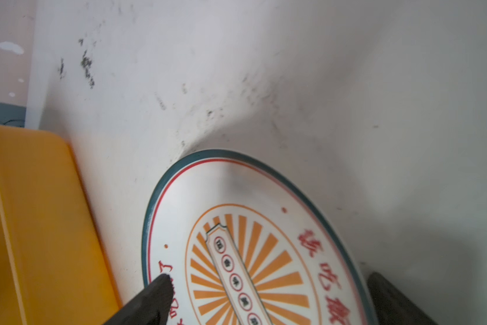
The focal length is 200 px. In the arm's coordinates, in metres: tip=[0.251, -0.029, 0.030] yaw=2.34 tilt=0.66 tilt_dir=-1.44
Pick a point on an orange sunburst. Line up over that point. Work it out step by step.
Orange sunburst: at (256, 256)
Spot straight below the gripper: (284, 268)
Gap right in the picture ≈ -0.019 m
Gap up in the picture ≈ 0.000 m
Picture right, in the arm's axes = (cos(yaw), sin(yaw)) = (cos(2.34), sin(2.34)) = (-0.696, 0.718)
Picture up, in the arm's axes = (-sin(yaw), cos(yaw)) = (-0.718, -0.696)
Move = gap right * picture right + gap up * picture up = -0.019 * (-0.696, 0.718) + 0.000 * (-0.718, -0.696) = (0.013, -0.014) m
Target = tip + move = (0.251, -0.029) + (0.013, -0.014) = (0.264, -0.043) m
Distance to move = sqrt(0.013^2 + (-0.014)^2) = 0.019 m
Lined up to begin with (within 0.02 m)? 0.019 < 0.02, so yes
